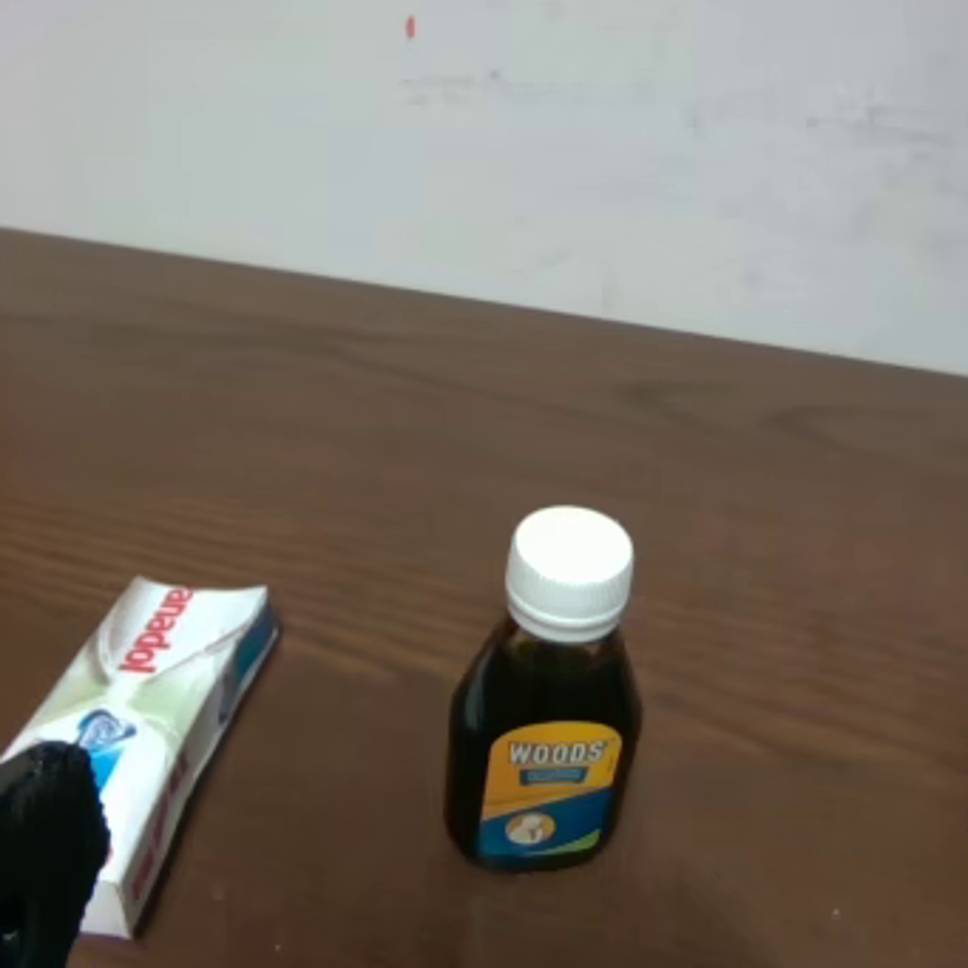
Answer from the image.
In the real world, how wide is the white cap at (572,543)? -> 2.8 cm
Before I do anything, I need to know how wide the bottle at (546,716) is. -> 4.5 cm
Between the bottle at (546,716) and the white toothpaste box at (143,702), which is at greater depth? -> The white toothpaste box
